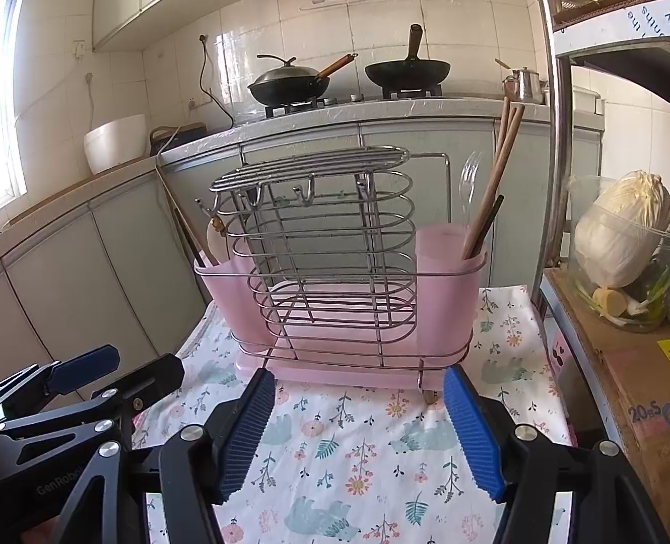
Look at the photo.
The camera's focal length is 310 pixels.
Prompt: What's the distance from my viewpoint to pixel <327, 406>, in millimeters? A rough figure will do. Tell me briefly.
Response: Around 310 millimetres.

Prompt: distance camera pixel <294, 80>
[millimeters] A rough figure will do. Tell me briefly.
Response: Looks like 978 millimetres.

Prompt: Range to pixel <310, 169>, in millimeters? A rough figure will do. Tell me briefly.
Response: Close to 206 millimetres.

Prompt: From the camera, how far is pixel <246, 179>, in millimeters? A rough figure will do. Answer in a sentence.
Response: It's 226 millimetres away.

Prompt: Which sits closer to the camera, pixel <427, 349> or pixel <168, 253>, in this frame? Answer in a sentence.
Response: I'd say pixel <427, 349>.

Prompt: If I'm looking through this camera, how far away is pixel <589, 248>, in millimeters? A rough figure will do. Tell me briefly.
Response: Somewhere near 289 millimetres.

